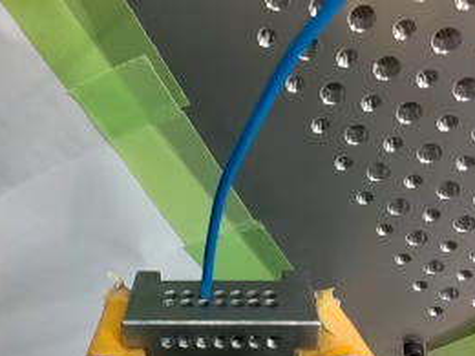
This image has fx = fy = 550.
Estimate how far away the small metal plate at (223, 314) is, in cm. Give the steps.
Real size ≈ 3.9 cm
Opposite edges: (125, 320), (318, 320)
Size in the image = 318 − 125 = 193 px
Depth = focal length × real size ÷ size in the image = 550 × 3.9 ÷ 193 = 11.1 cm
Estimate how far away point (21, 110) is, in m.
0.24
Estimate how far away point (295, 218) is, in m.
0.25
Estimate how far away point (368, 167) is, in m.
0.22
